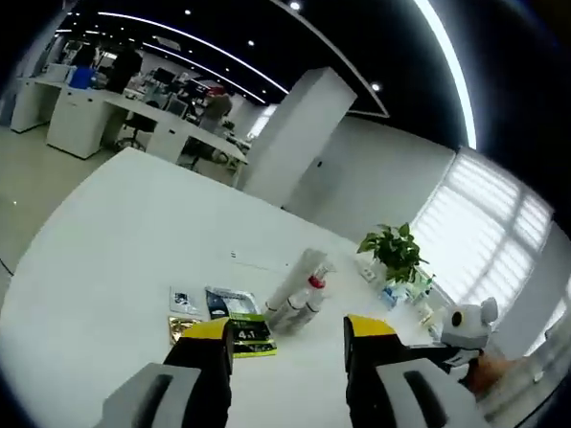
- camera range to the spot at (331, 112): 8.9 feet.
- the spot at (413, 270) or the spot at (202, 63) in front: The spot at (413, 270).
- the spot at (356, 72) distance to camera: 6.7 feet.
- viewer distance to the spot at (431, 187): 6.8 feet.
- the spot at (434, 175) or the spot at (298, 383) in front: The spot at (298, 383).
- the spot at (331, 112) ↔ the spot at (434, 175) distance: 5.7 feet.
